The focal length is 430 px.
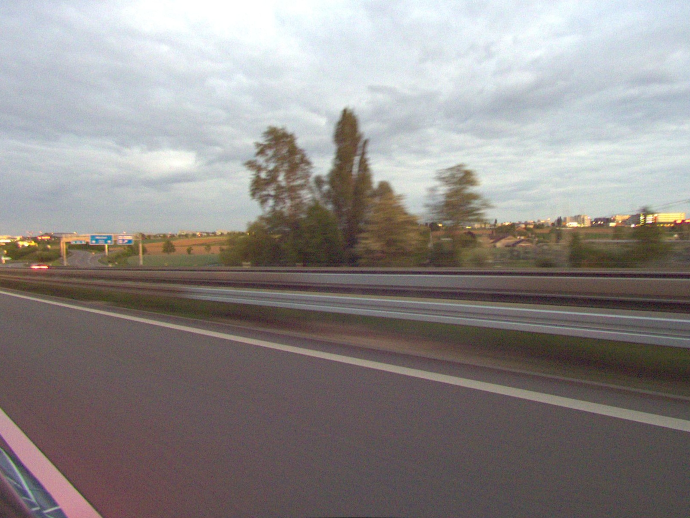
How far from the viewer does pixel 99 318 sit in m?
12.2

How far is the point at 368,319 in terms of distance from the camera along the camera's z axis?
30.7 feet

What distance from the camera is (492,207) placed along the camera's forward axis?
62.8 metres

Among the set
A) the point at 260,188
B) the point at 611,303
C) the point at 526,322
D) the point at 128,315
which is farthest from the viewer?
the point at 260,188

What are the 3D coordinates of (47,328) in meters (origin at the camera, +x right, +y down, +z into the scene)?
(-7.10, 1.61, 10.53)

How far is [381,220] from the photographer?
55.2 metres

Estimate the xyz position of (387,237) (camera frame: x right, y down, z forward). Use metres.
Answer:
(5.87, -2.92, 58.66)

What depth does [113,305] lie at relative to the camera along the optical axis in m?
15.4

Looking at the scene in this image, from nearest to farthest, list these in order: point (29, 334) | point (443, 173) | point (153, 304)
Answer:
point (29, 334) → point (153, 304) → point (443, 173)

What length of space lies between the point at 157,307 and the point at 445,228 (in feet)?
180

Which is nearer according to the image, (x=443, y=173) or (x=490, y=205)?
(x=490, y=205)

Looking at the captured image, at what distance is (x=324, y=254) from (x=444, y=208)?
68.4 ft

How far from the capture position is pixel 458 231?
2772 inches

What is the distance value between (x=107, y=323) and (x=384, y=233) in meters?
46.3

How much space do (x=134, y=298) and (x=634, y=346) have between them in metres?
15.3

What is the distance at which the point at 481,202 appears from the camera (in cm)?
6267

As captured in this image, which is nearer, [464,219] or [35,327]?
[35,327]

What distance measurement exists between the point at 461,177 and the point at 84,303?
55886 millimetres

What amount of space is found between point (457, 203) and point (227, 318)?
5406cm

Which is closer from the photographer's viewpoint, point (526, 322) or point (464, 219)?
point (526, 322)

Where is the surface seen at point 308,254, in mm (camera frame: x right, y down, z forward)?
(-5895, -693, 71168)

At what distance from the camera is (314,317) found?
10128 millimetres

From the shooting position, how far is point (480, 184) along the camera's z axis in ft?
223
